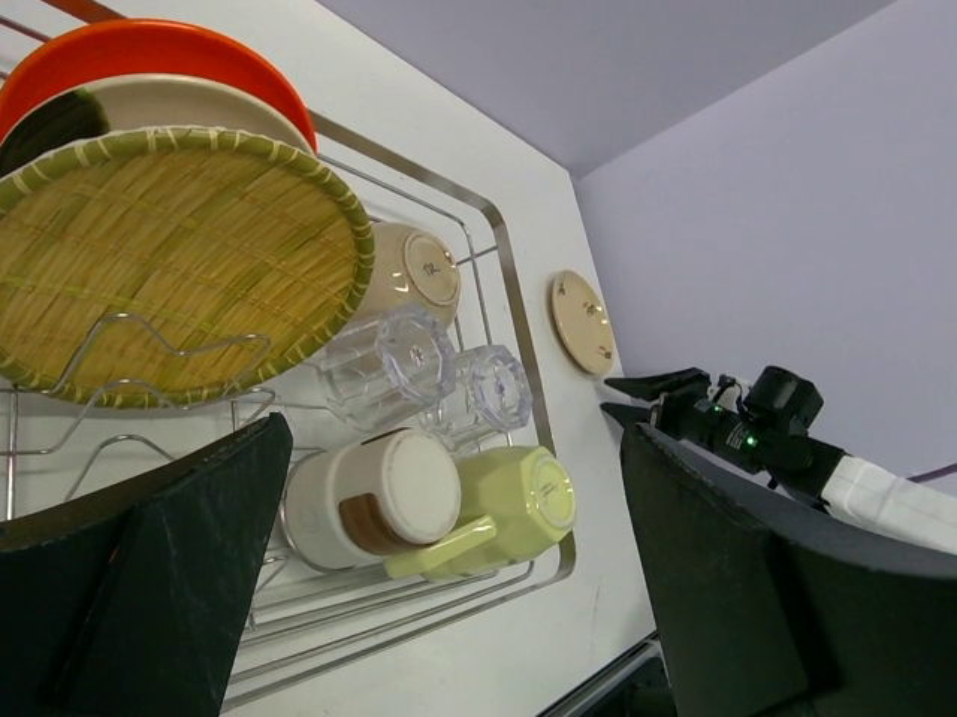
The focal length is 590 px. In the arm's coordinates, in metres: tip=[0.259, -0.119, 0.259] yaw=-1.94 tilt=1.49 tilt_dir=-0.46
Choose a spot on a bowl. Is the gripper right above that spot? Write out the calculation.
Bowl: pixel (413, 272)
Where the gripper would land: (83, 568)
Gap right in the picture ≈ 0.113 m
Gap up in the picture ≈ 0.214 m
Picture right, in the arm's axes = (cos(yaw), sin(yaw)) = (cos(-1.94), sin(-1.94)) = (-0.361, -0.933)
Picture up, in the arm's axes = (-sin(yaw), cos(yaw)) = (0.933, -0.361)
Move = gap right × picture right + gap up × picture up = 0.113 × (-0.361, -0.933) + 0.214 × (0.933, -0.361) = (0.159, -0.183) m
Goal = tip + move = (0.259, -0.119) + (0.159, -0.183) = (0.418, -0.302) m
Length of the move = √(0.159² + (-0.183)²) = 0.242 m
Lined up (within 0.02 m)? 0.242 ≥ 0.02, so no
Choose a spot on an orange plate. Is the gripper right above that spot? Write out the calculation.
Orange plate: pixel (111, 48)
Where the gripper would land: (83, 568)
Gap right in the picture ≈ -0.099 m, after correcting for the viewing angle (in raw pixels, the point is right of the landing spot)
Gap up in the picture ≈ 0.177 m
Picture right, in the arm's axes = (cos(yaw), sin(yaw)) = (cos(-1.94), sin(-1.94)) = (-0.361, -0.933)
Picture up, in the arm's axes = (-sin(yaw), cos(yaw)) = (0.933, -0.361)
Move = gap right × picture right + gap up × picture up = -0.099 × (-0.361, -0.933) + 0.177 × (0.933, -0.361) = (0.201, 0.028) m
Goal = tip + move = (0.259, -0.119) + (0.201, 0.028) = (0.460, -0.091) m
Length of the move = √(0.201² + 0.028²) = 0.203 m
Lined up (within 0.02 m)? 0.203 ≥ 0.02, so no
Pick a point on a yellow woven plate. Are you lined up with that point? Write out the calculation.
Yellow woven plate: pixel (217, 235)
Where the gripper would land: (83, 568)
Gap right in the picture ≈ -0.031 m, after correcting for the viewing angle (in raw pixels, the point is right of the landing spot)
Gap up in the picture ≈ 0.124 m
Picture right, in the arm's axes = (cos(yaw), sin(yaw)) = (cos(-1.94), sin(-1.94)) = (-0.361, -0.933)
Picture up, in the arm's axes = (-sin(yaw), cos(yaw)) = (0.933, -0.361)
Move = gap right × picture right + gap up × picture up = -0.031 × (-0.361, -0.933) + 0.124 × (0.933, -0.361) = (0.127, -0.016) m
Goal = tip + move = (0.259, -0.119) + (0.127, -0.016) = (0.386, -0.135) m
Length of the move = √(0.127² + (-0.016)²) = 0.128 m
Lined up (within 0.02 m)? 0.128 ≥ 0.02, so no
